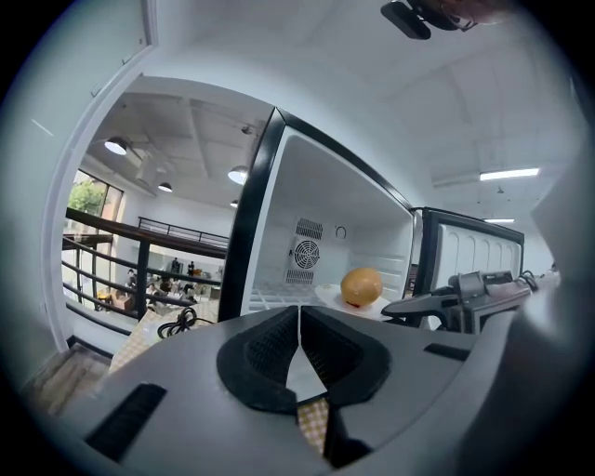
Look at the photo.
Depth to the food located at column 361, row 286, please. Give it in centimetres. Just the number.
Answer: 21.2
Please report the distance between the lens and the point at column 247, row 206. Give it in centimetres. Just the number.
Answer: 13.1
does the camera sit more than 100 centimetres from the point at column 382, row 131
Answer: yes
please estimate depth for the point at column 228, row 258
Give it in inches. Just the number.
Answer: 4.9
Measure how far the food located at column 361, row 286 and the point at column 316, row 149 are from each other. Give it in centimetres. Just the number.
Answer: 21.9
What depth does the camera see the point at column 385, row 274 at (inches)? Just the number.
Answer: 13.8
